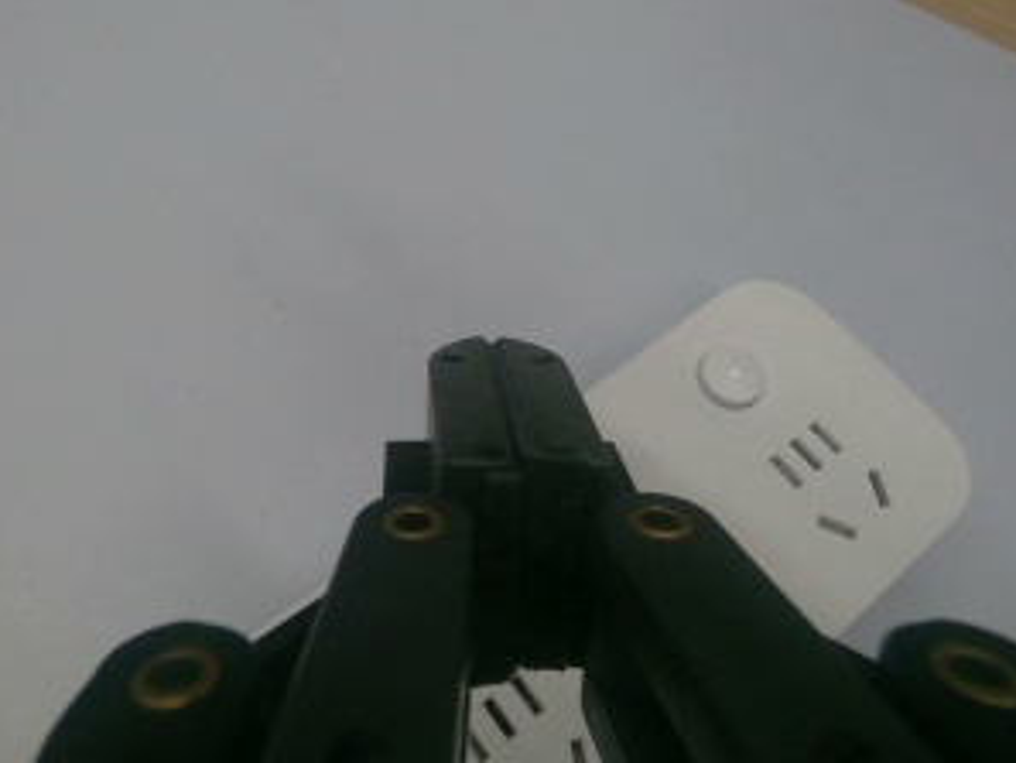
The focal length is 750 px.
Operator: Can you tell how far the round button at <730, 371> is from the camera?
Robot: 16 centimetres.
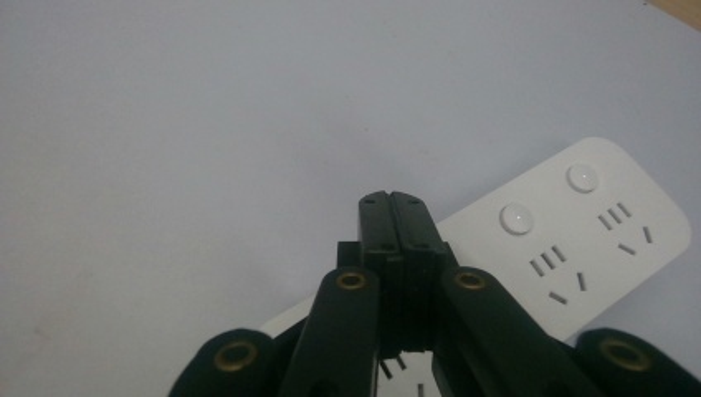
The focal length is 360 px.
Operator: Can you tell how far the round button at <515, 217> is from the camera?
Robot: 16 centimetres.
